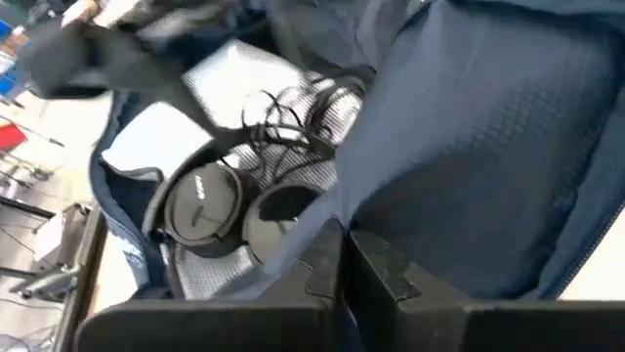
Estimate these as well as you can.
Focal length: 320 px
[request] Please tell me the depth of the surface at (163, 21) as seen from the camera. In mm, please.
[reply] About 184 mm from the camera.
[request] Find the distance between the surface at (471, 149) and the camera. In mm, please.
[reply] Around 104 mm.
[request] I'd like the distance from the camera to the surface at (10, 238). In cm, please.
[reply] The camera is 306.6 cm from the surface at (10, 238).
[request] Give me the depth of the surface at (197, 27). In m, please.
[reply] 0.200 m.
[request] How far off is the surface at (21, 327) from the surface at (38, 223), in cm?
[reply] About 90.6 cm, straight-line.
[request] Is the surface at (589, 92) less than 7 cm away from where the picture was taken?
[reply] No.
